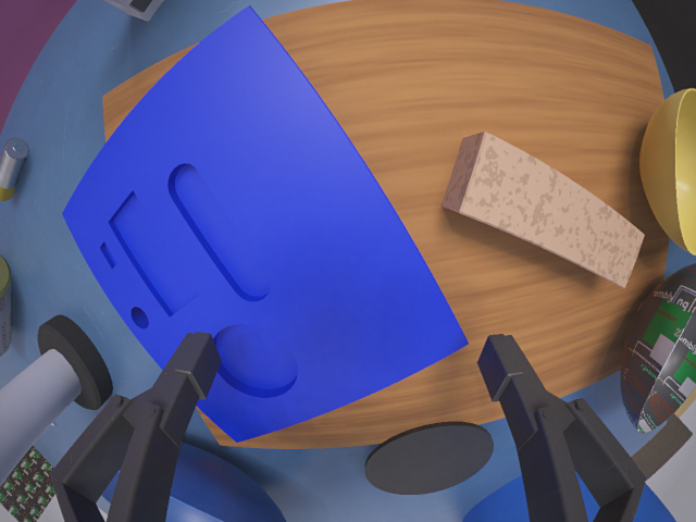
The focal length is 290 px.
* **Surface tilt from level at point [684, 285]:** 76°
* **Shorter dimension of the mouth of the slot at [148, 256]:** 27 mm
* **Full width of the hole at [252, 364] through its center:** 48 mm
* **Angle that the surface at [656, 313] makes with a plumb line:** 25°
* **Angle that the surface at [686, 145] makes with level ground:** 50°
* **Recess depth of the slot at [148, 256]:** 4 mm
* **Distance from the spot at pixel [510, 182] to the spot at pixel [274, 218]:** 95 mm
